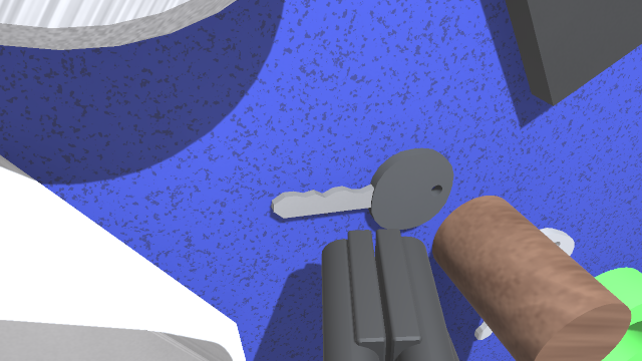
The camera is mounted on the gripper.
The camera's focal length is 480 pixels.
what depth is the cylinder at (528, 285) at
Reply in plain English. About 128mm.
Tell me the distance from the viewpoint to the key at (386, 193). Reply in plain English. It's 138mm away.
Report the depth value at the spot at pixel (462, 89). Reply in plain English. Its depth is about 132mm.
